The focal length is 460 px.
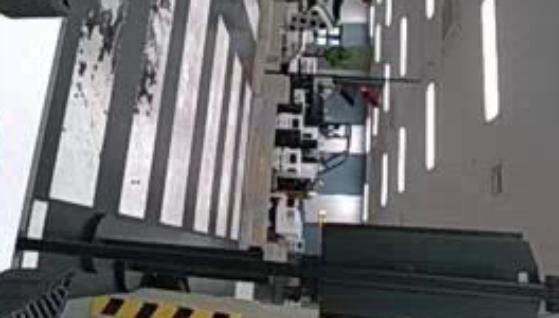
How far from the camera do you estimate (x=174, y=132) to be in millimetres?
3572

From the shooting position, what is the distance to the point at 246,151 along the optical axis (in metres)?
7.088

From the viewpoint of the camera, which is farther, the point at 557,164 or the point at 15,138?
the point at 557,164

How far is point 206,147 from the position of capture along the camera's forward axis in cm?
456.8

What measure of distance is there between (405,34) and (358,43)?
1142 mm

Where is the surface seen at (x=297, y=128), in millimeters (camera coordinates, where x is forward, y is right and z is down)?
(9166, 333, -615)

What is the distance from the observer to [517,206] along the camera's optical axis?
152.67 inches

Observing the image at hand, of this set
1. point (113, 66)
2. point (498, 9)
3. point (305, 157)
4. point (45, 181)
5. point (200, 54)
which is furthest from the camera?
point (305, 157)

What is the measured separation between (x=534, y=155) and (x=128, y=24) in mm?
3090

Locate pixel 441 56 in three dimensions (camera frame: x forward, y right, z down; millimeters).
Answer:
(6617, 2261, -1454)

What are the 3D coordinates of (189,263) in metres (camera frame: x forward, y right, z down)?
(1.641, -0.325, 0.375)

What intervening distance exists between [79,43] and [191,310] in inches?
56.36

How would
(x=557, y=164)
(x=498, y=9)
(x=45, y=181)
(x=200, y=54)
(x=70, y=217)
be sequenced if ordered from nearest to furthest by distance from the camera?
(x=45, y=181), (x=70, y=217), (x=557, y=164), (x=200, y=54), (x=498, y=9)

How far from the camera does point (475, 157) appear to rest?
5.005 metres

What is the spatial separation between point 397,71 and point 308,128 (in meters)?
2.003

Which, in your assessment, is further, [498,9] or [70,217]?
[498,9]

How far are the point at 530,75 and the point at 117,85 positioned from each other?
316.3 cm

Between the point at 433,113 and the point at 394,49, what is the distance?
7.707 feet

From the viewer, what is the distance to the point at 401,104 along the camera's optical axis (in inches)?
340.48

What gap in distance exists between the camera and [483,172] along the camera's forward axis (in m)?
4.740

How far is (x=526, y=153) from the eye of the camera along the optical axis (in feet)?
12.413

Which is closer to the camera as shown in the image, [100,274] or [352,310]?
[352,310]

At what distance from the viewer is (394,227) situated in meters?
1.737
